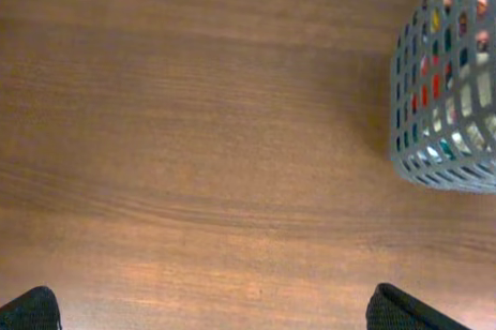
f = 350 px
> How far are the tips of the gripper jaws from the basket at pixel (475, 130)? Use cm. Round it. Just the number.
28
